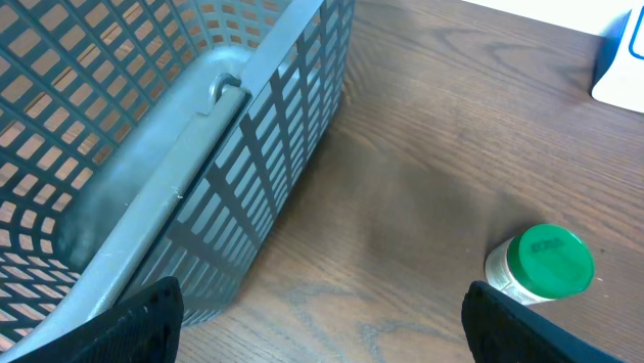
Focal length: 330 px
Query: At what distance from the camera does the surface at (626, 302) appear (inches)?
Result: 14.0 inches
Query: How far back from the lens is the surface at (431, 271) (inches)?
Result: 14.9 inches
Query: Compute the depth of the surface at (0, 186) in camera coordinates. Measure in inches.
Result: 12.7 inches
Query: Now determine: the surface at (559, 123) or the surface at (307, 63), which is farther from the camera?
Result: the surface at (559, 123)
